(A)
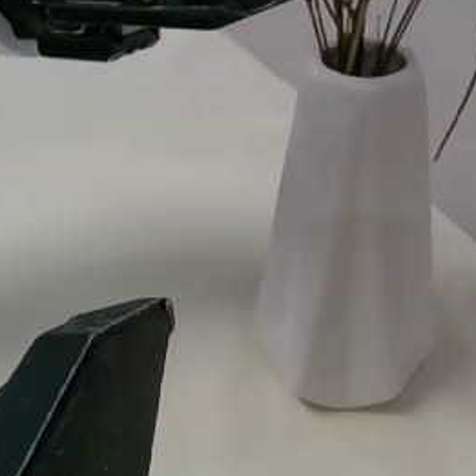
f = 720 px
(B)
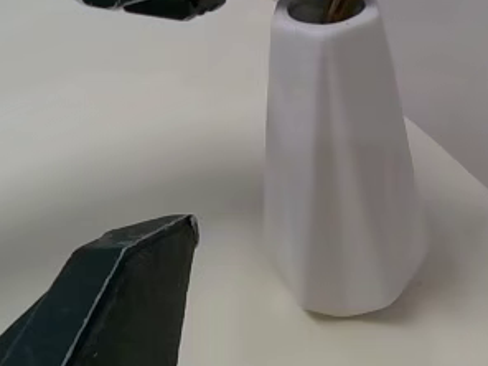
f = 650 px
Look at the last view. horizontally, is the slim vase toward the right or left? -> right
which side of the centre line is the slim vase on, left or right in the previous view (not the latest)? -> right
